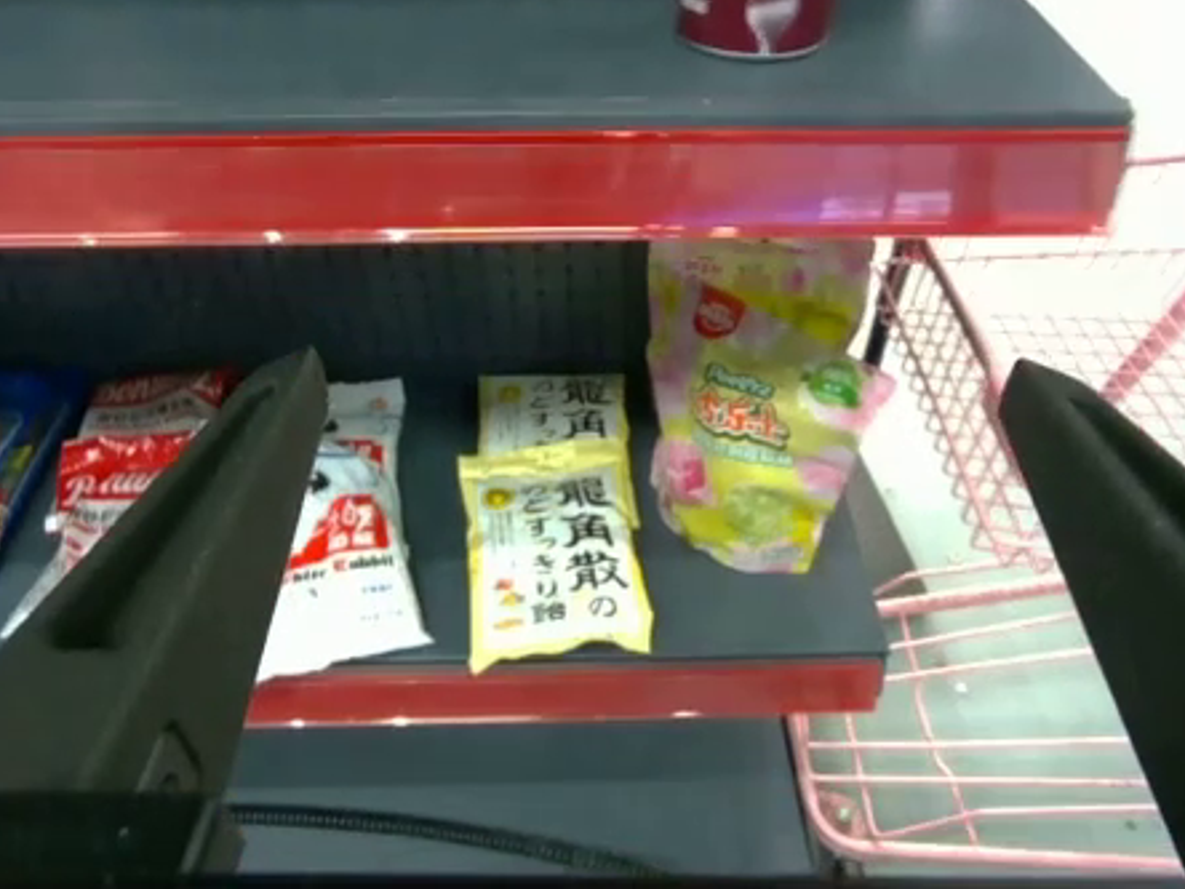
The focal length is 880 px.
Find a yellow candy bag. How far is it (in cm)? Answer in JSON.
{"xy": [556, 569], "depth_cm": 61.8}
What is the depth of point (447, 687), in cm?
59.2
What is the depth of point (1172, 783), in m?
0.090
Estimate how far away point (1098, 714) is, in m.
1.033
